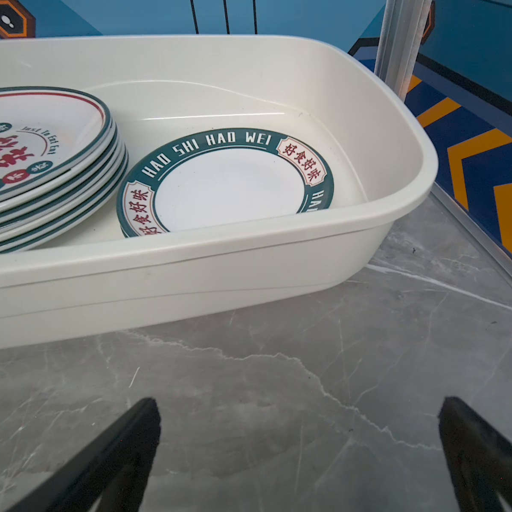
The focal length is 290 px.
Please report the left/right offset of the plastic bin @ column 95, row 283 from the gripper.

left: 9.2 cm

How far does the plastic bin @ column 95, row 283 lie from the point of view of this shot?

13.3 cm

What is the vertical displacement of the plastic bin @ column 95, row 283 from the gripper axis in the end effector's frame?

up: 1.4 cm

